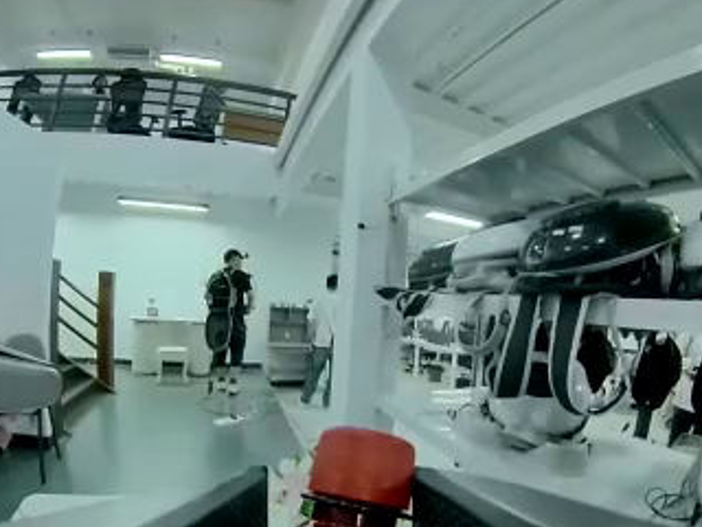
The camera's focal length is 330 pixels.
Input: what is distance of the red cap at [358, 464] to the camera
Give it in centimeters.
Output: 8.9 centimeters.
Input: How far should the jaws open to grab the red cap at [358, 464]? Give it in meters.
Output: 0.020 meters.
